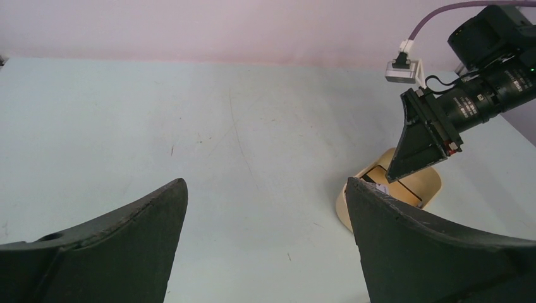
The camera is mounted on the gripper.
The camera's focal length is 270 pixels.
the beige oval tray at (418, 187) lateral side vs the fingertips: Right
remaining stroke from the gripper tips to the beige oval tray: 161 millimeters
